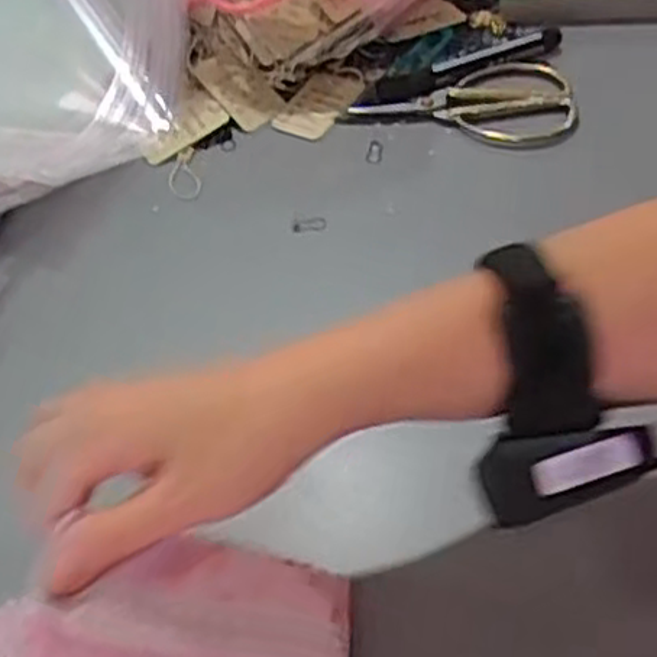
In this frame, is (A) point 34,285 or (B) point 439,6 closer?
(A) point 34,285

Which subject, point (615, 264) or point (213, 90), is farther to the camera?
point (213, 90)

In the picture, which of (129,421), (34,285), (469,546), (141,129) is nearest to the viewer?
(129,421)

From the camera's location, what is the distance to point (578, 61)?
0.704m

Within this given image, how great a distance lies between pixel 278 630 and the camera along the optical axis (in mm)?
395

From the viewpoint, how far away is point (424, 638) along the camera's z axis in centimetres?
42.2

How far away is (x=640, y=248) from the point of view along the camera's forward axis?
0.382 metres

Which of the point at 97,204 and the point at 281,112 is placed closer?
the point at 97,204

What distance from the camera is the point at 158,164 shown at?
65.6cm

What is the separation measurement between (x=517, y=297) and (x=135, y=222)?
0.314 m

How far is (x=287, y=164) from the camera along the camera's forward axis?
639 mm

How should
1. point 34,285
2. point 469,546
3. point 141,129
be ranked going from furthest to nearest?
point 141,129
point 34,285
point 469,546

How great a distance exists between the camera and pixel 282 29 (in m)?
0.662

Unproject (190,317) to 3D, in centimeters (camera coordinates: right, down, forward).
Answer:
(-8.9, -0.7, 63.0)

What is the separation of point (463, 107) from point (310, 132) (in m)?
0.105

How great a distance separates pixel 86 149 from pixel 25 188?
7.6cm

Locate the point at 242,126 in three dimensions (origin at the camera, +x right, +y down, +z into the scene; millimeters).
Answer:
(-59, -139, 667)

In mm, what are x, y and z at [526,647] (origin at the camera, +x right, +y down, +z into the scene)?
(81, 131, 417)

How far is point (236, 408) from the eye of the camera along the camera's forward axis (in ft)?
1.221

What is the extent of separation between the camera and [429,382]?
0.388 m

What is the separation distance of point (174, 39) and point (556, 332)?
1.276ft

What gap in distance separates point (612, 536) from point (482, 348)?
0.121 metres

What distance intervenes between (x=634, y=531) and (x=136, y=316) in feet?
1.054
